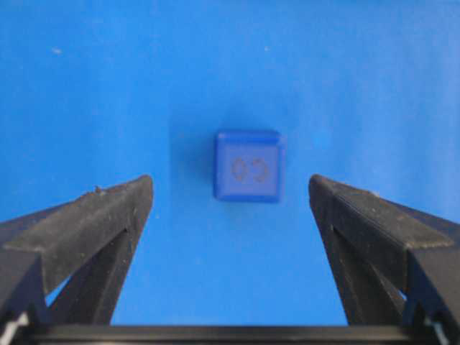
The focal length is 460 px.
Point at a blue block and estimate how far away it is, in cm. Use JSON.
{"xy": [249, 165], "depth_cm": 26.7}
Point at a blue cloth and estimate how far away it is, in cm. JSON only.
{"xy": [231, 64], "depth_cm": 30.1}
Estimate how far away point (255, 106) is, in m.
0.30
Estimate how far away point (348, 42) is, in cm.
30.1
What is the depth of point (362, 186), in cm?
30.9
